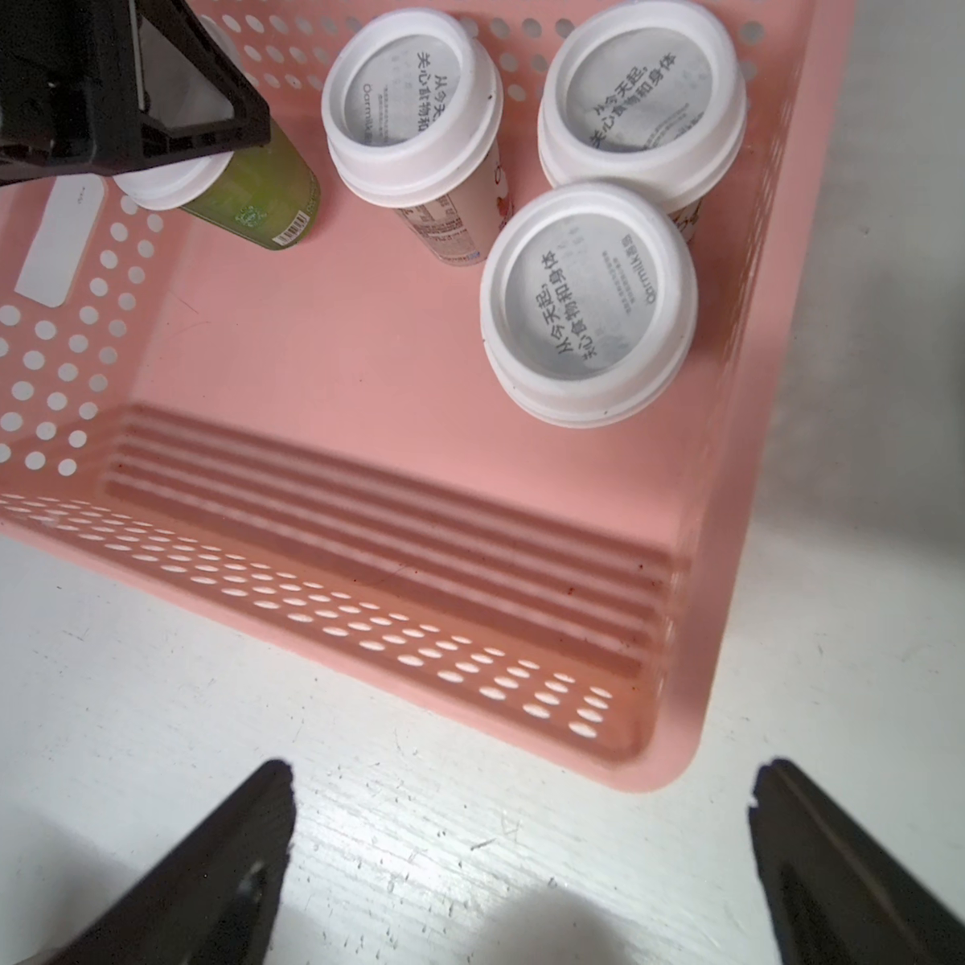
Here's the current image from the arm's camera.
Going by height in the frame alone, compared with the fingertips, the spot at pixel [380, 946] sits lower.
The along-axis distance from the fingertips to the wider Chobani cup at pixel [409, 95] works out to 18.7 centimetres.
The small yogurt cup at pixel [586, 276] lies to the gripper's right.
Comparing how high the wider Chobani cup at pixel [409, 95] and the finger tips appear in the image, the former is higher.
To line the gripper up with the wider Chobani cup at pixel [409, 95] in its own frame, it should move 4.5 centimetres left and 11.8 centimetres up.
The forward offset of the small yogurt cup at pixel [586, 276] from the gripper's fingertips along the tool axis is 12.0 centimetres.
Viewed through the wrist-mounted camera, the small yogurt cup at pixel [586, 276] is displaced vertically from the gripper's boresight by 6.4 centimetres up.
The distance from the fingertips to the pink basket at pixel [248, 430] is 25.3 centimetres.
